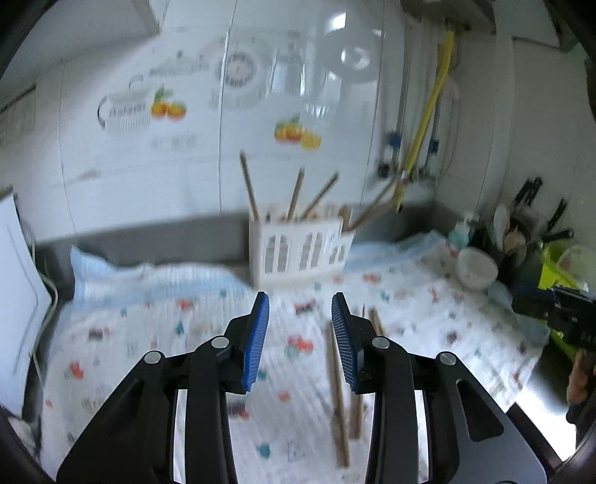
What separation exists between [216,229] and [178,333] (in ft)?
0.669

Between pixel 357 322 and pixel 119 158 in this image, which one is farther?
pixel 119 158

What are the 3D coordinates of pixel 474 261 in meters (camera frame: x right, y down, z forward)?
(0.469, 0.055, 0.486)

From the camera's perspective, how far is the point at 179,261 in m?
0.409

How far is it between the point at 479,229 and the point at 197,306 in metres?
0.745

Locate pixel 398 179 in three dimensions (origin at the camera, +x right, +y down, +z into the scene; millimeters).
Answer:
(225, -140, 481)

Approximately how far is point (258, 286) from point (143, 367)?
1.154ft

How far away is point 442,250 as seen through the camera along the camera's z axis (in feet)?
1.778

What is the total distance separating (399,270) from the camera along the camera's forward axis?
1.673ft

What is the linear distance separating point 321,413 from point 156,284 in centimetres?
35.1

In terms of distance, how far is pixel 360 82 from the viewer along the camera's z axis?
393 millimetres

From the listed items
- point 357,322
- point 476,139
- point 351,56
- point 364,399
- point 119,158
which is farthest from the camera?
point 476,139

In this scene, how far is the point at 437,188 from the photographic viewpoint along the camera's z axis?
0.651 metres

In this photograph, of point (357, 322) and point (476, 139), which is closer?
point (357, 322)

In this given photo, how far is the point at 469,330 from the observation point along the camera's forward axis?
34.1cm

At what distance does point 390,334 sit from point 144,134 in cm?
53.5

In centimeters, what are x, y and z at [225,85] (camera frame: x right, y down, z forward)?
(-12.7, -26.3, 30.9)

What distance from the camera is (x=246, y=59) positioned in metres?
0.297

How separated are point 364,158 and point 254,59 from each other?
1.059 ft

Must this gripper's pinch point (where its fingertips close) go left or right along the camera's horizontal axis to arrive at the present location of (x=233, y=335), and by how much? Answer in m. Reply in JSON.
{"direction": "left", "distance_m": 0.026}

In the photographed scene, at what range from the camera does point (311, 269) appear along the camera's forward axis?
0.421m

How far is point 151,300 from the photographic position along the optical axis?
0.343m

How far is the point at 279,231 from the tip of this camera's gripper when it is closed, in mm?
228

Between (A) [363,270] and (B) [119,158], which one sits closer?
(B) [119,158]

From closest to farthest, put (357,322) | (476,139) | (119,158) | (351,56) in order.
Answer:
(357,322) → (119,158) → (351,56) → (476,139)

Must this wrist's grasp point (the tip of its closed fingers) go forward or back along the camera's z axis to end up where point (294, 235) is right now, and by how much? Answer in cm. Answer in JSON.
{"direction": "forward", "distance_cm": 23.3}

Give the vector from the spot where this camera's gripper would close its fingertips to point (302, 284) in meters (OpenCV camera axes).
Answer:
(0.004, 0.048, 0.301)
